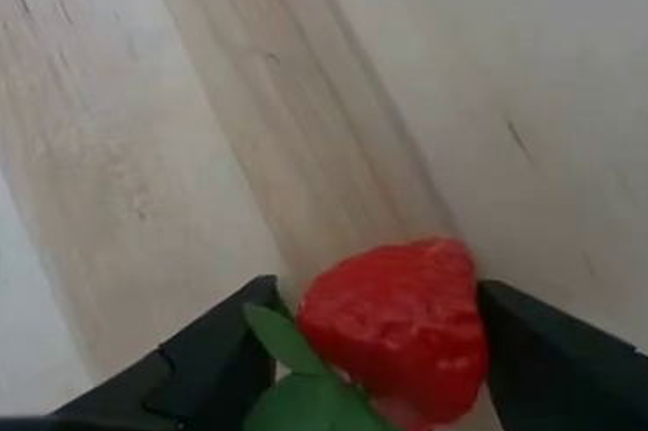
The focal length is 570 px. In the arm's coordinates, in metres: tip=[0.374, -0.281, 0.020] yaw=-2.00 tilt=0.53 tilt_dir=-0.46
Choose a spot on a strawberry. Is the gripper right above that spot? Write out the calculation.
Strawberry: pixel (397, 328)
Spot straight below the gripper: (380, 301)
Gap right in the picture ≈ 0.000 m
Gap up in the picture ≈ -0.004 m
Picture right, in the arm's axes = (cos(yaw), sin(yaw)) = (cos(-2.00), sin(-2.00)) = (-0.416, -0.909)
Picture up, in the arm's axes = (-sin(yaw), cos(yaw)) = (0.909, -0.416)
Move = gap right × picture right + gap up × picture up = 0.000 × (-0.416, -0.909) + (-0.004) × (0.909, -0.416) = (-0.004, 0.002) m
Goal = tip + move = (0.374, -0.281) + (-0.004, 0.002) = (0.370, -0.279) m
Length of the move = √((-0.004)² + 0.002²) = 0.004 m
Lined up (within 0.02 m)? 0.004 < 0.02, so yes
